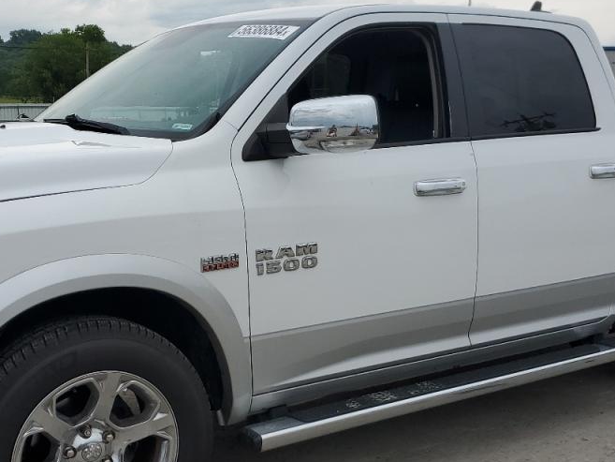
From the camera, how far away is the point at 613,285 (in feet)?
16.0

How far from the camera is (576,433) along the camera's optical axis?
483 centimetres

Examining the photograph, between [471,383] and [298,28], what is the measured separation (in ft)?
5.53

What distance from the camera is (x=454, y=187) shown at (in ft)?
13.4

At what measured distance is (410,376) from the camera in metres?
4.16

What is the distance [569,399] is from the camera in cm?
540

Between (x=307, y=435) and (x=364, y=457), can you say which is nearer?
(x=307, y=435)

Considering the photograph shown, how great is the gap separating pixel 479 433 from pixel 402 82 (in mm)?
1809

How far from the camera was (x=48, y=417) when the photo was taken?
3.09 m

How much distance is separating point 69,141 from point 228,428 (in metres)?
1.95

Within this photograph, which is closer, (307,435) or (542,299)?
(307,435)

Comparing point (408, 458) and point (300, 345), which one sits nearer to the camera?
point (300, 345)

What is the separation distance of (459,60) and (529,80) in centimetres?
47

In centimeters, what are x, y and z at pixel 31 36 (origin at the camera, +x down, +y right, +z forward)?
(-475, -676, 2365)

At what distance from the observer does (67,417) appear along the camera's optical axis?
10.8 feet

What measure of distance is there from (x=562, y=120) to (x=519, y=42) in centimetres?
42

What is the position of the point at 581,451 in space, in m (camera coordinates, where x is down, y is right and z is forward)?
(1.05, 1.31, 4.57)

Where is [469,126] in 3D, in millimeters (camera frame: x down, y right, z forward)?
(-460, 713, 4283)

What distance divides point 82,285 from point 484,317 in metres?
1.96

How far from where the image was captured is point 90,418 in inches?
125

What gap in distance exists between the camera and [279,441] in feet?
11.5
